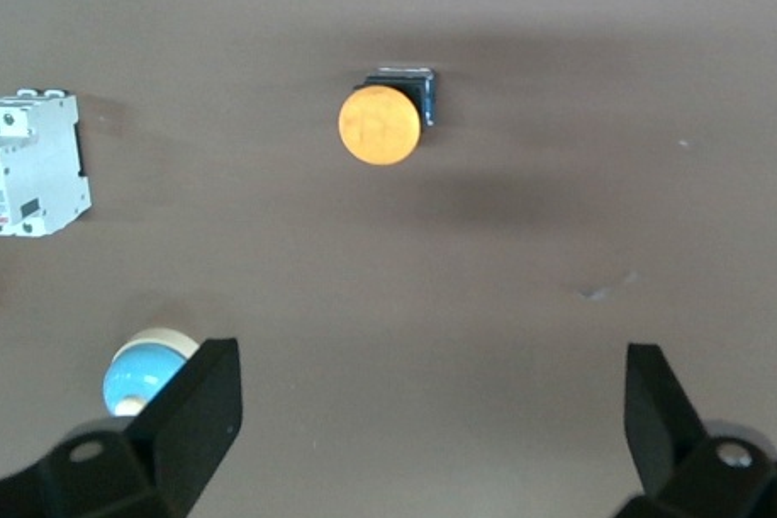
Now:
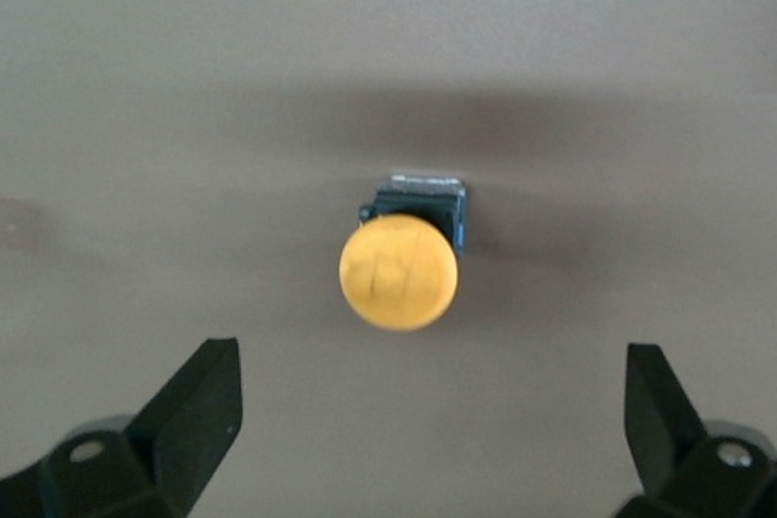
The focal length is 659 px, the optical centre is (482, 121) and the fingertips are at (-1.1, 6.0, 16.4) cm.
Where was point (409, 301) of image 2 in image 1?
[387, 144]
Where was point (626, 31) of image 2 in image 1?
out of view
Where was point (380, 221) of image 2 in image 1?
[364, 90]
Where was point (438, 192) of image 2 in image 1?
[412, 76]
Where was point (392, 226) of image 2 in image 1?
[372, 92]
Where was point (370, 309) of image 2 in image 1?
[361, 151]
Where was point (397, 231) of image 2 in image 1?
[376, 96]
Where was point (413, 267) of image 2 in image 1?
[388, 120]
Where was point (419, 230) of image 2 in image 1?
[391, 94]
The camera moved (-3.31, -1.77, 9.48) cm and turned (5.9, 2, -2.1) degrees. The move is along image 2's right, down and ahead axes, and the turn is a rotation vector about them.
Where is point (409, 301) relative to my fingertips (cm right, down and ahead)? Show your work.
Same point in image 1: (387, 144)
Lens distortion: small
Corrected for the turn = (387, 144) rotated by (-5.9, -2, 2.1) degrees = (360, 209)
Disparity in y = 209 − 301 = -92 px
Pixels from centre = 209 − 121 = 88 px
Depth = (focal length × move down − pixels from centre × move ahead) / disparity = (659 × (-1.77) − 88 × 9.48) / (-92) = (-1166.43 − 834.24) / (-92) = -2000.67 / (-92) = 21.7 cm
Right of the camera = (x − centre x) × depth / focal length = (409 − 482) × 21.7 / 659 = -2.4 cm
Down from the camera = (y − centre y) × depth / focal length = (301 − 121) × 21.7 / 659 = 5.9 cm
From the fingertips = (right, down, depth) − fingertips = (-2.4, 5.9, 21.7) − (-1.1, 6.0, 16.4) = (-1.3, -0.1, 5.3) cm
Would the fingertips close on that exact spot? no
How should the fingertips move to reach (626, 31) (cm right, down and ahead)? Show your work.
Same point in image 1: out of view, so can't triangulate
Depth by eye ≈ 27.8 cm
Right of the camera = (x − centre x) × depth / focal length = (626 − 482) × 27.8 / 659 = 6.1 cm
Down from the camera = (y − centre y) × depth / focal length = (31 − 121) × 27.8 / 659 = -3.8 cm
From the fingertips = (right, down, depth) − fingertips = (6.1, -3.8, 27.8) − (-1.1, 6.0, 16.4) = (7.2, -9.8, 11.4) cm
Would the fingertips close on that exact spot? no
